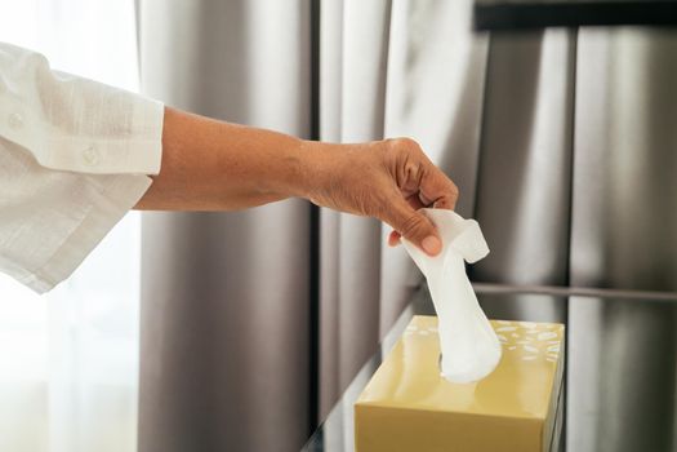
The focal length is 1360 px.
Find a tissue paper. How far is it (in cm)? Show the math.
Position in the image: (458, 298)
Edge pixels: (442, 209), (471, 381)
Apparent size = √((471 − 442)² + (381 − 209)²) = 174 px
True size ≈ 15.5 cm
Depth = focal length × true size / apparent size = 1360 × 15.5 / 174 = 121.1 cm
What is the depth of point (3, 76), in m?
1.205
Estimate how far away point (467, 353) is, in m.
1.184
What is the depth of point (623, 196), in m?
1.756
